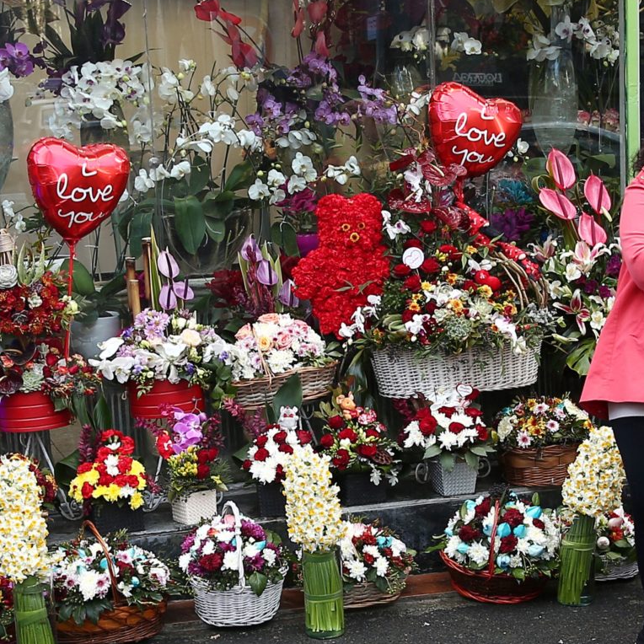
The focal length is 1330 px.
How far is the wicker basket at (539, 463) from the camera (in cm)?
536.7
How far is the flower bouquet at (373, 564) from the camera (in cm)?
483.6
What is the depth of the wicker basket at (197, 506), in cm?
510.9
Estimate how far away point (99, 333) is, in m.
5.641
